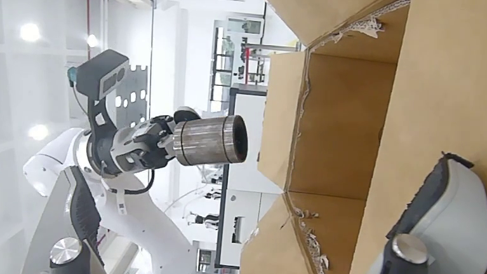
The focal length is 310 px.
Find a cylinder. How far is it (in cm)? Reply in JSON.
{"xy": [214, 138], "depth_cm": 34.0}
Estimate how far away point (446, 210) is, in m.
0.078
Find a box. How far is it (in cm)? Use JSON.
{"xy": [443, 64], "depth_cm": 12.4}
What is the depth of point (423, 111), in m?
0.135
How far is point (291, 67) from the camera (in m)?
0.505
